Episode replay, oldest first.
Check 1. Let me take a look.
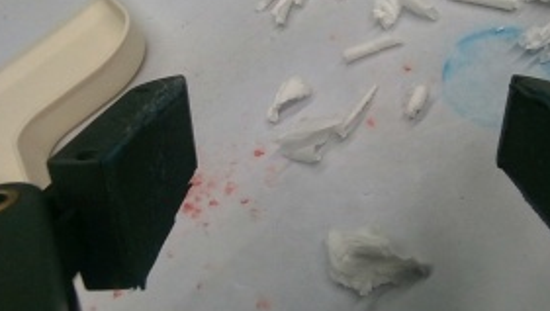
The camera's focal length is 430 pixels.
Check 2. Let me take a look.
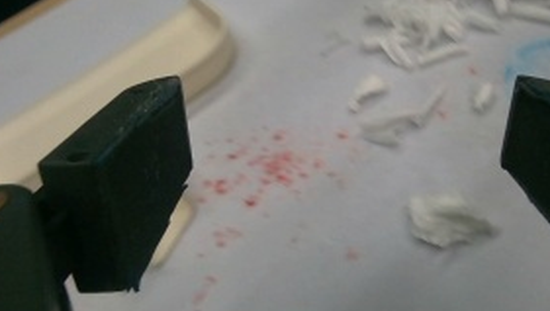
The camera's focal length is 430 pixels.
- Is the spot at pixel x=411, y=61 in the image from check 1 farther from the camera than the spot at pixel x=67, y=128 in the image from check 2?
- No.
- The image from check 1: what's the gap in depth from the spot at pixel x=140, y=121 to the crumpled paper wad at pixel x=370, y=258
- Roughly 4.3 cm.
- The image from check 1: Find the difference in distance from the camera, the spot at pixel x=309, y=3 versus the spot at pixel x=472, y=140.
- Roughly 7.0 cm.
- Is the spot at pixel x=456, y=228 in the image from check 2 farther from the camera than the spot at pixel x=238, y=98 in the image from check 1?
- No.
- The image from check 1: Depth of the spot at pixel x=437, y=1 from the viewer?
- Roughly 18.0 cm.
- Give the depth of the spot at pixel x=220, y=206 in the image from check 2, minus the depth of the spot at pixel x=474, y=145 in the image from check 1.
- 5.6 cm.
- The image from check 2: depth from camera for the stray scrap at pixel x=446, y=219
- Roughly 15.2 cm.
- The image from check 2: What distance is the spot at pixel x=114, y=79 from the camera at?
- Roughly 28.8 cm.
